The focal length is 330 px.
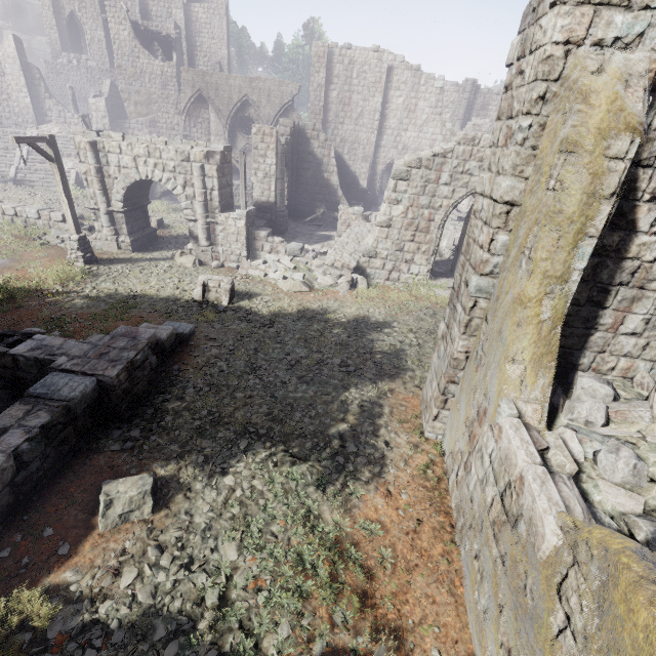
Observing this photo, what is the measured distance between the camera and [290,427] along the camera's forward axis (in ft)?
22.1

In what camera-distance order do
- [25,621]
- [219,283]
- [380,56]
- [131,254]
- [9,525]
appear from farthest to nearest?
[380,56]
[131,254]
[219,283]
[9,525]
[25,621]

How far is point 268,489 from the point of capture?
18.4ft

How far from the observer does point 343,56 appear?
27250mm

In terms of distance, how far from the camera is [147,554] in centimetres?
459

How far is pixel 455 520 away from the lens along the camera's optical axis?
17.6 ft

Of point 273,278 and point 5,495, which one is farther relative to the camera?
point 273,278

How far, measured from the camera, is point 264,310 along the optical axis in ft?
38.4

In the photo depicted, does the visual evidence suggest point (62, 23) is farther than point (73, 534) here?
Yes

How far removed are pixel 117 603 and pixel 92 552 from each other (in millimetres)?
850

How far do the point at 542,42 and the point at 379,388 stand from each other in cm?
660

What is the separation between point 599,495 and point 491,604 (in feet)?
6.06

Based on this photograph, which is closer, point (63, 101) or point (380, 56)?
point (380, 56)

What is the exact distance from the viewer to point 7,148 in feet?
79.2

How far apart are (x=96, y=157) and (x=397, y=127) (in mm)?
24449

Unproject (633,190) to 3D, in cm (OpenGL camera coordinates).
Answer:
(431, 194, -462)

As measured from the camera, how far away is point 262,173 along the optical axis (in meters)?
17.9

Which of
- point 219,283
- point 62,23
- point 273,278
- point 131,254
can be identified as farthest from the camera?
point 62,23

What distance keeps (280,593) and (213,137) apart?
35.6 meters

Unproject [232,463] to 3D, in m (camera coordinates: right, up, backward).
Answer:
(-1.75, -2.48, -6.00)

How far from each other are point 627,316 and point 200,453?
309 inches

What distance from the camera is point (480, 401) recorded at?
519 cm

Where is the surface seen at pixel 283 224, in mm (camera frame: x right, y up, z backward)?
(-2621, 6056, -19281)
